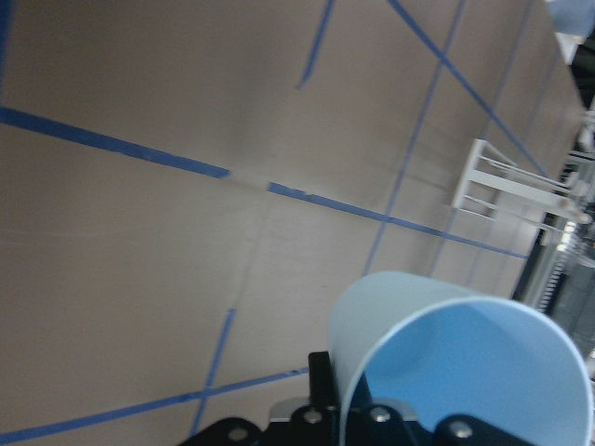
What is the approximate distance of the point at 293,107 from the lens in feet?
1.387

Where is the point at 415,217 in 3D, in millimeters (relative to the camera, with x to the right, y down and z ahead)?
(187, -11, 702)

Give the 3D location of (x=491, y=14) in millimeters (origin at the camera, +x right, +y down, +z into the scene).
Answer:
(287, -316, 644)

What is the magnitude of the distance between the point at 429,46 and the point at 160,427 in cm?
55.2

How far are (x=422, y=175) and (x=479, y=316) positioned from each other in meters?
0.522

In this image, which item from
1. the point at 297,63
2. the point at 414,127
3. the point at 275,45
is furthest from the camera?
the point at 414,127

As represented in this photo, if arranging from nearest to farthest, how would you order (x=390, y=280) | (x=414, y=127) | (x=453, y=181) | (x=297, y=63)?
(x=390, y=280) < (x=297, y=63) < (x=414, y=127) < (x=453, y=181)

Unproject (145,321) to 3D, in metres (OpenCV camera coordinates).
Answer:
(-0.138, 0.086, 0.385)

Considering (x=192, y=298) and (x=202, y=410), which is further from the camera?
(x=202, y=410)

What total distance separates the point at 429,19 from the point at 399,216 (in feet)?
0.894

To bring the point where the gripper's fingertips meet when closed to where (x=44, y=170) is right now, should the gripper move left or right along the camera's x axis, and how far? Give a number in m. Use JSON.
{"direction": "left", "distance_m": 0.180}

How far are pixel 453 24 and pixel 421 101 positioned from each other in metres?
0.109

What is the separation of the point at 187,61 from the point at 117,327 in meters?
0.226

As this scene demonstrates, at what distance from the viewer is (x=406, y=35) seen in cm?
51.7

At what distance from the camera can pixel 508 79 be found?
778mm

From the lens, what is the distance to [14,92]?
0.838 feet

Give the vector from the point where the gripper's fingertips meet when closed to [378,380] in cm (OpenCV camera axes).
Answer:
(2.5, 1.7, 4.6)

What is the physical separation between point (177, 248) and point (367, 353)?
28.7 centimetres

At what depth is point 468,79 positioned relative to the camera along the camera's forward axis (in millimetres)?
665

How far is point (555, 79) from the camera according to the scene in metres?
0.966

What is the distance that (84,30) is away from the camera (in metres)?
0.271

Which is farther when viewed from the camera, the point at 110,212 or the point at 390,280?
the point at 110,212

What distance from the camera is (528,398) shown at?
0.506ft

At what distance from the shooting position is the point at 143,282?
1.211 feet

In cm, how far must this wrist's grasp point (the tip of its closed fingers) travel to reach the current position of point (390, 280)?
4.5

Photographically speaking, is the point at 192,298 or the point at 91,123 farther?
the point at 192,298

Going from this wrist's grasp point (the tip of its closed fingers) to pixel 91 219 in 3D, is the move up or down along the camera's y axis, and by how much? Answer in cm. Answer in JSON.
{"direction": "up", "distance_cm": 6.1}
